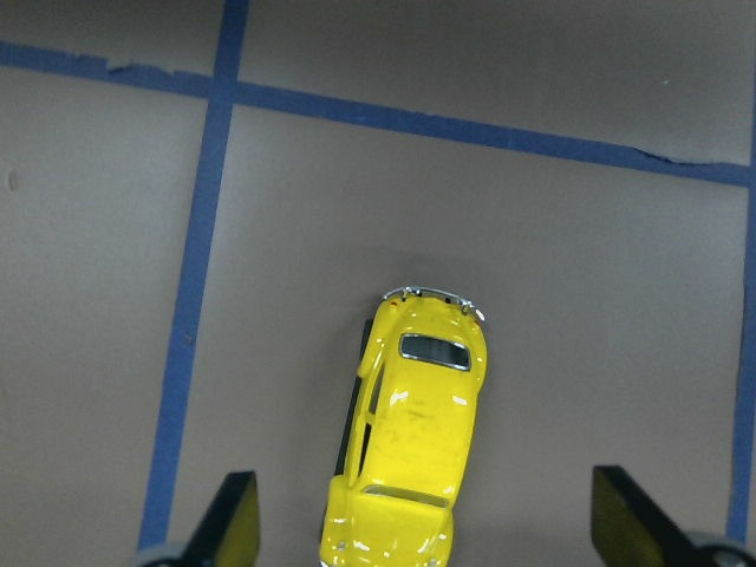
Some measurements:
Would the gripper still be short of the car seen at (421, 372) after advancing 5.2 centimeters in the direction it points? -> no
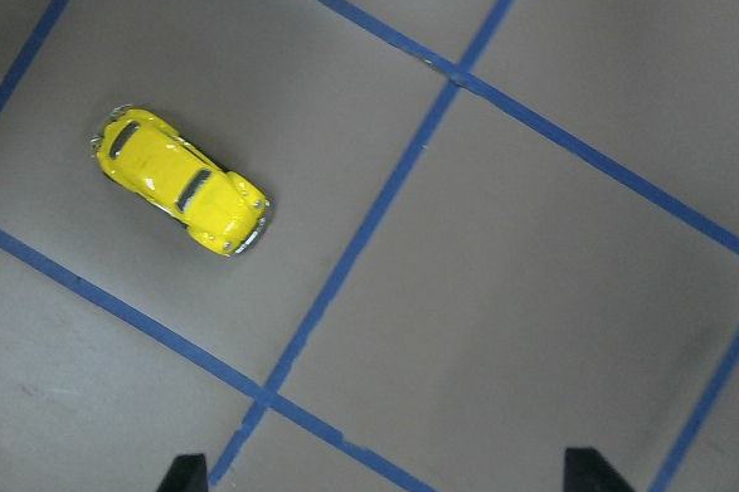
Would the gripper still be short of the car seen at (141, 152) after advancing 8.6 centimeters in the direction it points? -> yes
